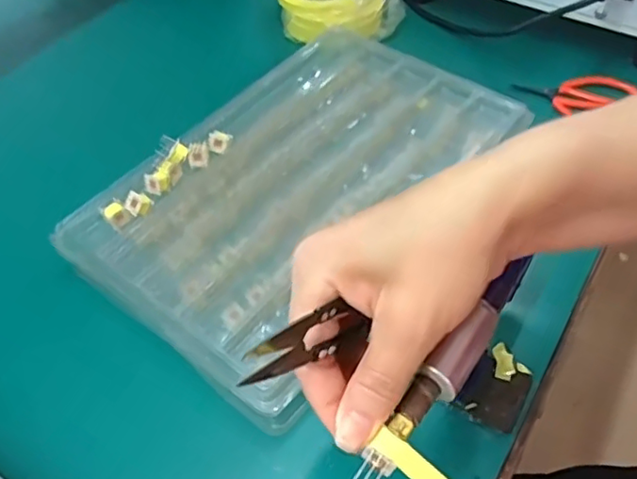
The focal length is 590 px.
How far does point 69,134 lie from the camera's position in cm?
66.8

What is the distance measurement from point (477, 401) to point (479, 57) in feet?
1.26

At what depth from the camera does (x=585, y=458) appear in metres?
0.58

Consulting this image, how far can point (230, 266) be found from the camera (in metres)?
0.42

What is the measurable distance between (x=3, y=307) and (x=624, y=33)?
24.11 inches

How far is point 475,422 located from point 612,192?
0.18m

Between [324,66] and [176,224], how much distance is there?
0.711ft

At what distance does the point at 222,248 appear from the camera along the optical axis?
433 mm

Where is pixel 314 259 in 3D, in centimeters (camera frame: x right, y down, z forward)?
(-0.2, 0.8, 23.4)

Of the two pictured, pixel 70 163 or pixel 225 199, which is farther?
pixel 70 163

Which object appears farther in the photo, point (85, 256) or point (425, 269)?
point (85, 256)

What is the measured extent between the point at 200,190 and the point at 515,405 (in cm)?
28.0

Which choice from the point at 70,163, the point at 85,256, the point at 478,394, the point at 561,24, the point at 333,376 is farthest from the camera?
the point at 70,163

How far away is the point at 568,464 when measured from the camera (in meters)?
0.58

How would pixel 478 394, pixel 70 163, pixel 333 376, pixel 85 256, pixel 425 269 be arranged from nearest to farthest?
pixel 425 269 < pixel 333 376 < pixel 478 394 < pixel 85 256 < pixel 70 163

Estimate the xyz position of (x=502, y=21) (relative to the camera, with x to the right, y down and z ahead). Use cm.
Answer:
(18.6, -22.0, 59.8)

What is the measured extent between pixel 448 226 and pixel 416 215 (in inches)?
0.49

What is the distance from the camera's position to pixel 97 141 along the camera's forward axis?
2.263 feet

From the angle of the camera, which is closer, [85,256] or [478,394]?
[478,394]

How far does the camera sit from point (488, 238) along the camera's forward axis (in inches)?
8.63

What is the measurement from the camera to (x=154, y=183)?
1.428ft

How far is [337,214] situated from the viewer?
453 millimetres

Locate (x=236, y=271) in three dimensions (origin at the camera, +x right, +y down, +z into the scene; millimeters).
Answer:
(-59, 22, 421)
